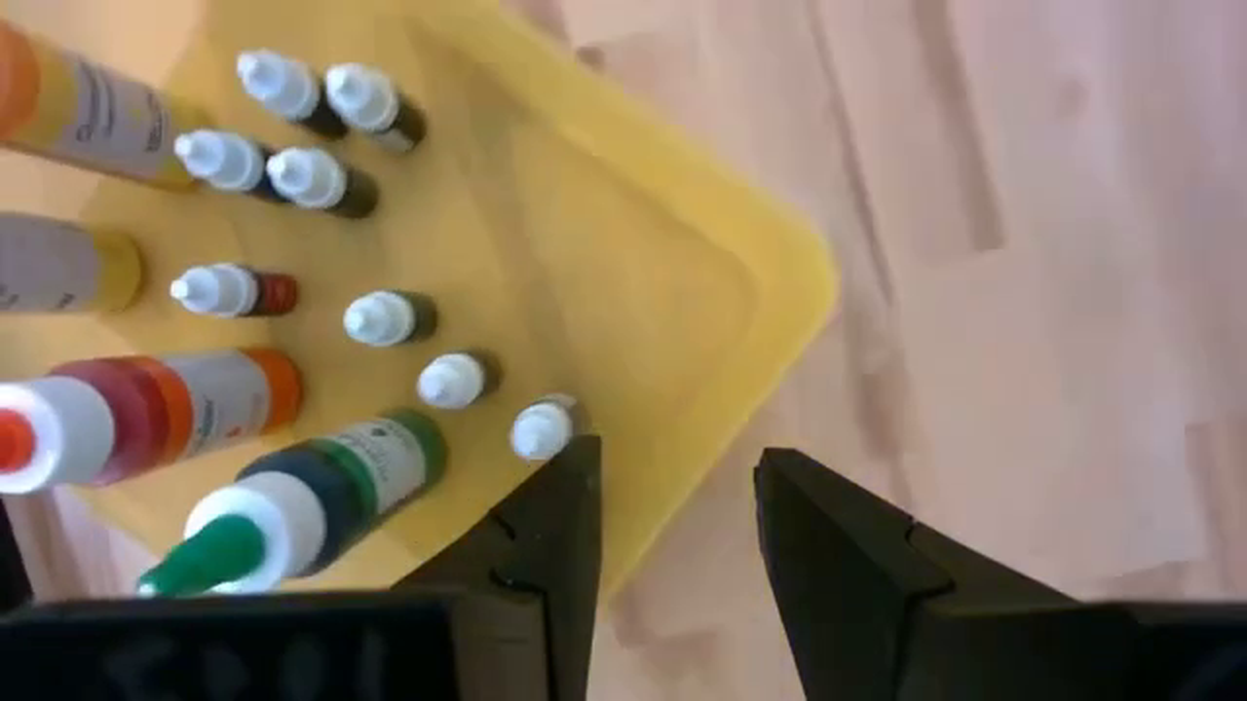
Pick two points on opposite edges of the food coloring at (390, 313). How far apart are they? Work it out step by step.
True size ≈ 1.8 cm
Endpoints: (390, 291), (390, 345)
Size in the image = 345 − 291 = 54 px
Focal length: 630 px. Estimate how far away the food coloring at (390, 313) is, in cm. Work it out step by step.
Depth = focal length × true size ÷ size in the image = 630 × 1.8 ÷ 54 = 21.0 cm
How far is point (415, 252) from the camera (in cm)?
23.8
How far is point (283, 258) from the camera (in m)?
0.240
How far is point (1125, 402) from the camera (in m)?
0.226
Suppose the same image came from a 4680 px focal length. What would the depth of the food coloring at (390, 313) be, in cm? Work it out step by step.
Depth = focal length × true size ÷ size in the image = 4680 × 1.8 ÷ 54 = 156.0 cm
